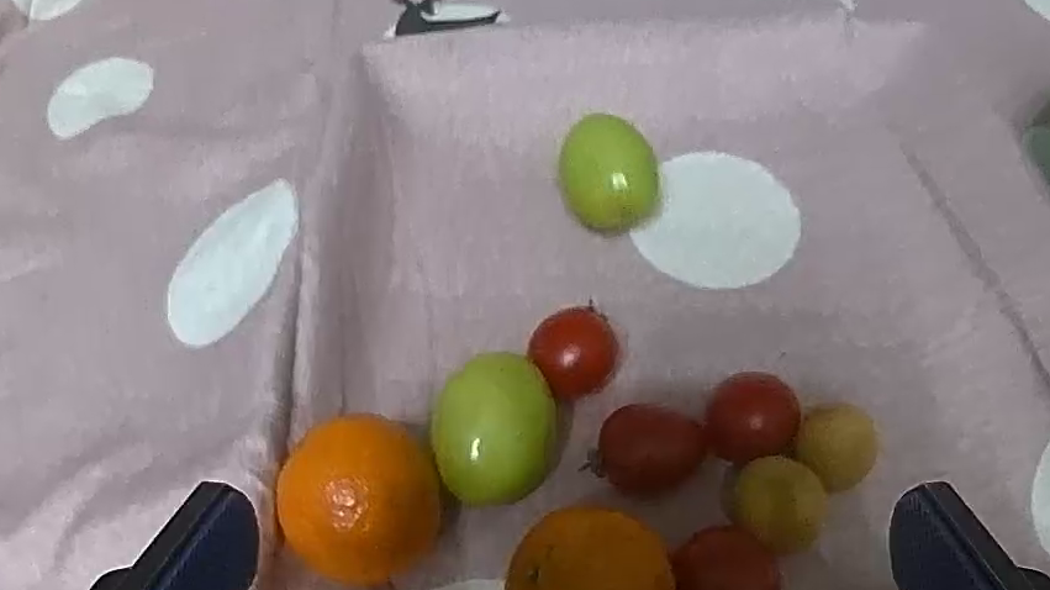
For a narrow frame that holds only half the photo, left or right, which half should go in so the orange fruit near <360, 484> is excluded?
Right.
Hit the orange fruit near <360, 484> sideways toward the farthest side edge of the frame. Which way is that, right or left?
Right.
